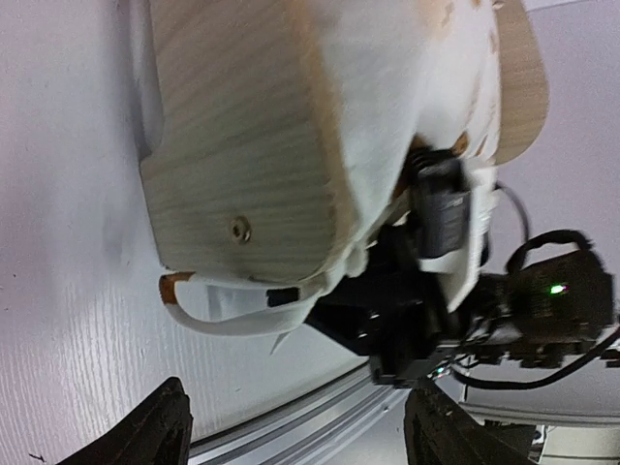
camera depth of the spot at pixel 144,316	7.8 inches
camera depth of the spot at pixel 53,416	5.5 inches
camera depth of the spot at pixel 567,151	23.3 inches
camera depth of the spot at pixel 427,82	5.3 inches
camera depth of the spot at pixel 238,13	4.8 inches
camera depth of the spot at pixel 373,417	15.5 inches
